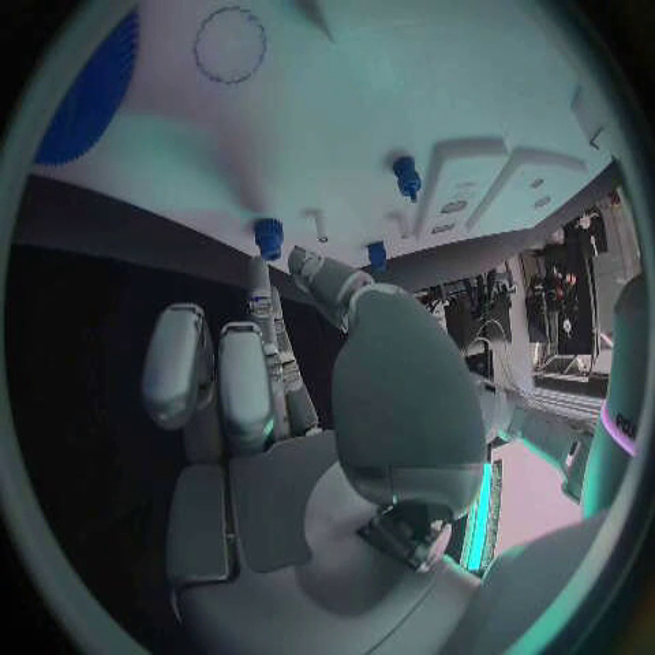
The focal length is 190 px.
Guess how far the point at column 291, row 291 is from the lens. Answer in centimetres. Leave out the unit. 30.9
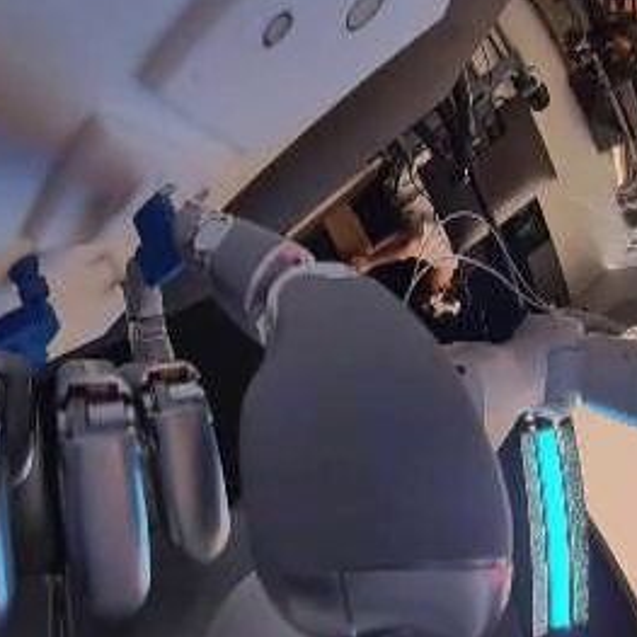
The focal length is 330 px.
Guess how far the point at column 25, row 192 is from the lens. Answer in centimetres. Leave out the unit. 7.3
